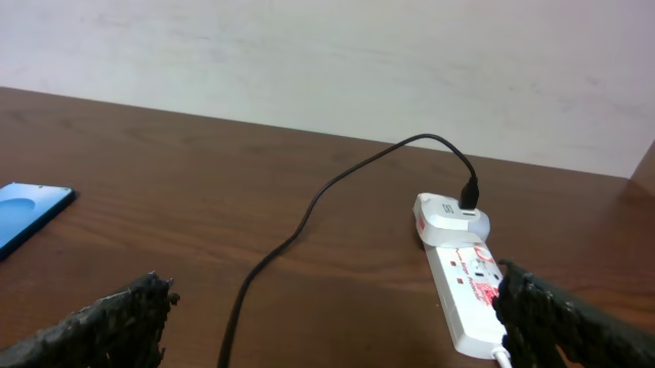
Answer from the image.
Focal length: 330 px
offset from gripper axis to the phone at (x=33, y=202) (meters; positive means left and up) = (0.311, -0.094)
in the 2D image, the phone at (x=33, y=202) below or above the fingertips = above
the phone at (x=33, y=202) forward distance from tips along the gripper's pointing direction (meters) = 0.235
